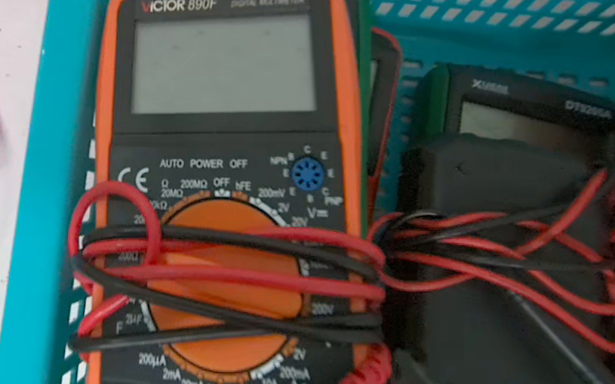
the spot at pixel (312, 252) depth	5.7 inches
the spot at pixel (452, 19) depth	10.9 inches
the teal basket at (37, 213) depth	5.9 inches
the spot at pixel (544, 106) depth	10.4 inches
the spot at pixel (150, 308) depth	5.4 inches
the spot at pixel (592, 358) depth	8.2 inches
